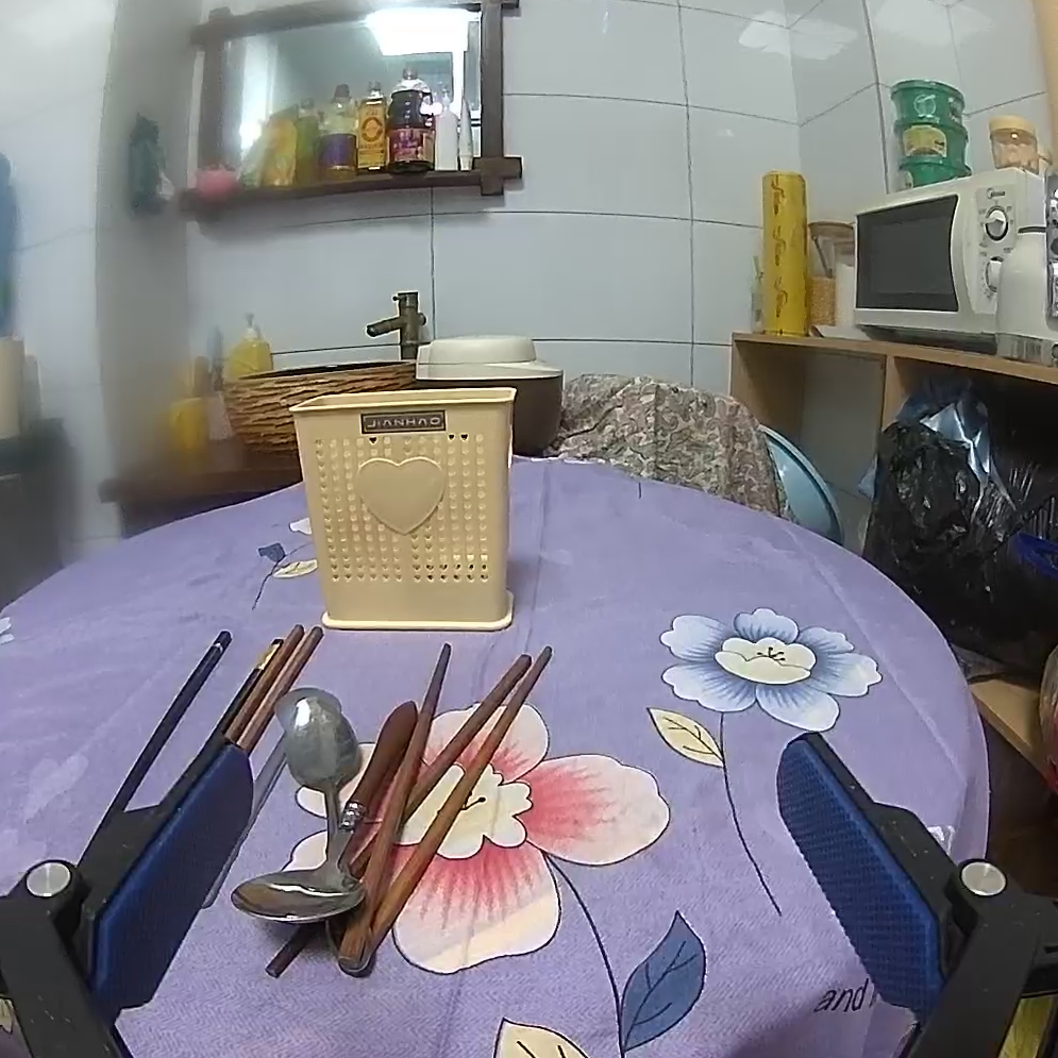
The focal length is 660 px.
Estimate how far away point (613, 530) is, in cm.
61.3
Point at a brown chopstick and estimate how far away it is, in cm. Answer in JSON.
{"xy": [354, 950], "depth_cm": 19.0}
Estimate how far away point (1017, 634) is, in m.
0.607
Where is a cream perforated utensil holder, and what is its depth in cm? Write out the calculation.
Location: (407, 475)
Endpoints: (307, 508), (508, 508)
Span in pixels = 508 − 307 = 201 px
Real span ≈ 13.1 cm
Distance from the camera = focal length × real span / span in pixels = 660 × 13.1 / 201 = 43.0 cm
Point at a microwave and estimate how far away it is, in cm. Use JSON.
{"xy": [934, 249], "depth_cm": 76.3}
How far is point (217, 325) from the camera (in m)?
1.337
